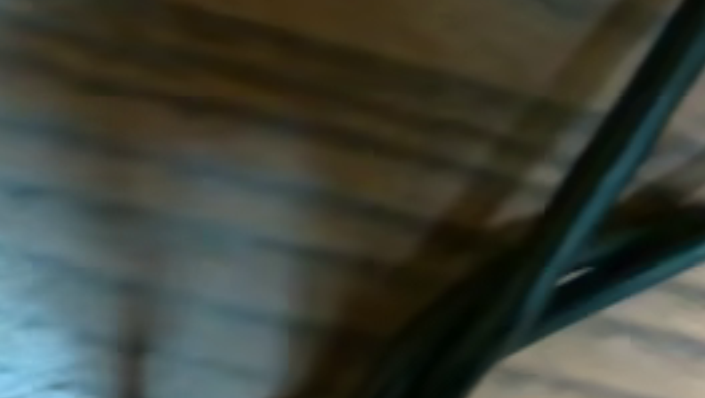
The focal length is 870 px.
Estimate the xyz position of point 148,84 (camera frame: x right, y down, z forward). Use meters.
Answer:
(-0.019, -0.011, 0.080)

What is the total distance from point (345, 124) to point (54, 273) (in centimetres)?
3.4

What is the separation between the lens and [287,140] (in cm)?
8.6

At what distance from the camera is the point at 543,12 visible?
0.085m

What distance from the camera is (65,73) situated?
78 millimetres

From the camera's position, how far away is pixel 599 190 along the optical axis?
0.093m

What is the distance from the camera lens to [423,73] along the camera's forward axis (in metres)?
0.085

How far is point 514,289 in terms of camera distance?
0.096 m

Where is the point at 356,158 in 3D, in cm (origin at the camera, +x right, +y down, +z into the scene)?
(0.0, -0.4, 8.8)

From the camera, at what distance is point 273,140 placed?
0.280 feet

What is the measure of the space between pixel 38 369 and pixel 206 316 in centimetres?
2.0

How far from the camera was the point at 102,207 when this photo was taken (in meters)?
0.085

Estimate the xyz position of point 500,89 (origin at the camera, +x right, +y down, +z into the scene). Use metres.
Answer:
(0.014, -0.010, 0.087)

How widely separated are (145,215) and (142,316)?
0.013 metres

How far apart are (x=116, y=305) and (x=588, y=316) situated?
0.052 metres

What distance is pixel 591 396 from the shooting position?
0.108 m

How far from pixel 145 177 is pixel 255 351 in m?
0.025
